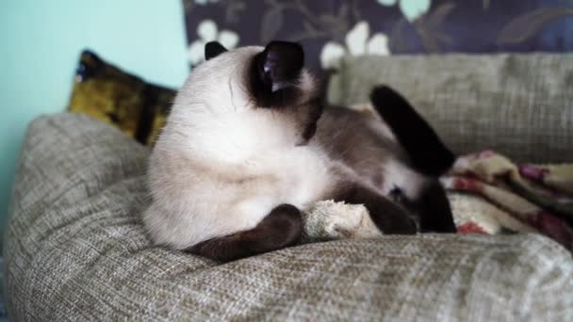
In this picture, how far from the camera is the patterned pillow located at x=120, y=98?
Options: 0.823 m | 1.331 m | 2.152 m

1.331 m

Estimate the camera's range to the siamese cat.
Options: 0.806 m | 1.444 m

0.806 m

